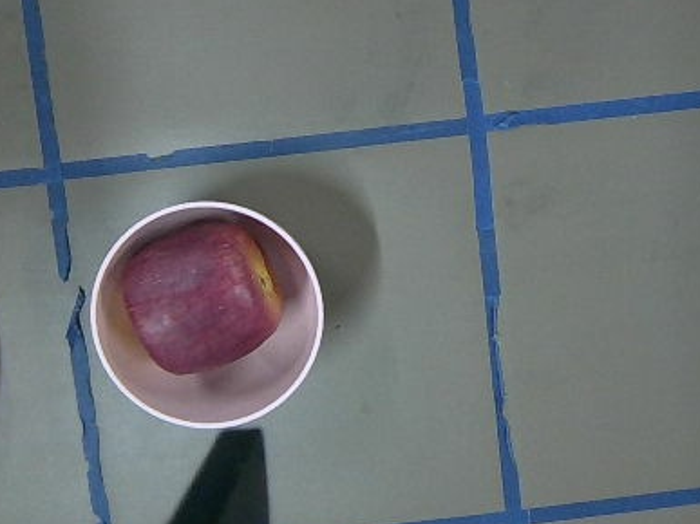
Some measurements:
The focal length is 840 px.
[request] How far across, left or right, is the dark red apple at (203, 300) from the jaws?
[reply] 14 centimetres left
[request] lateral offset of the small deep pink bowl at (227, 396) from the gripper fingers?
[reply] 14 centimetres left
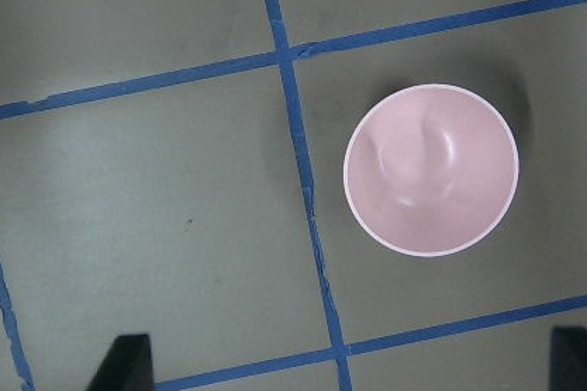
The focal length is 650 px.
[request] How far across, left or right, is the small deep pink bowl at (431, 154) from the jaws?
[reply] 8 centimetres right
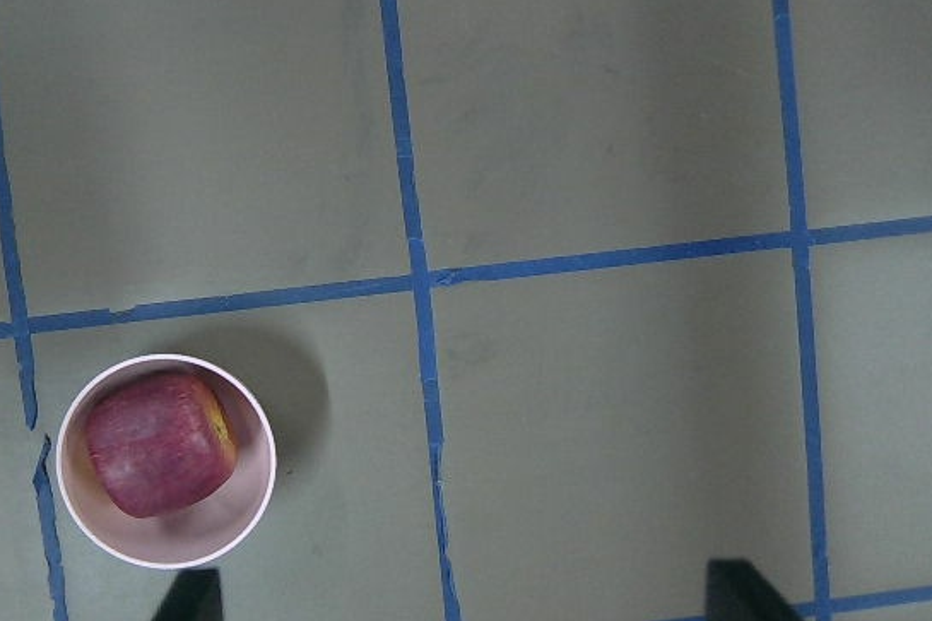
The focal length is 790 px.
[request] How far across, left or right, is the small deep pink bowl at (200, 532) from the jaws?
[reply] 13 centimetres left
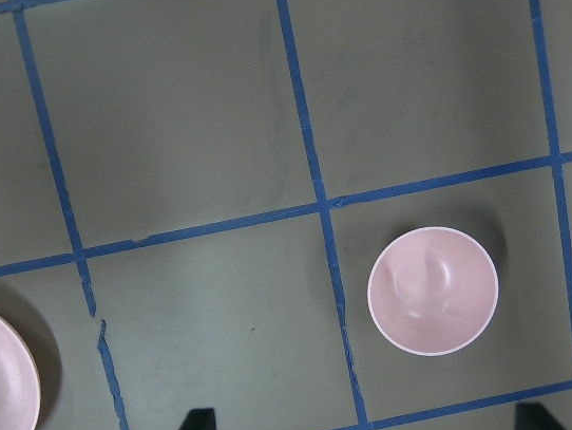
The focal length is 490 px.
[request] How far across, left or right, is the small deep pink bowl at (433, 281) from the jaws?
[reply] 9 centimetres right
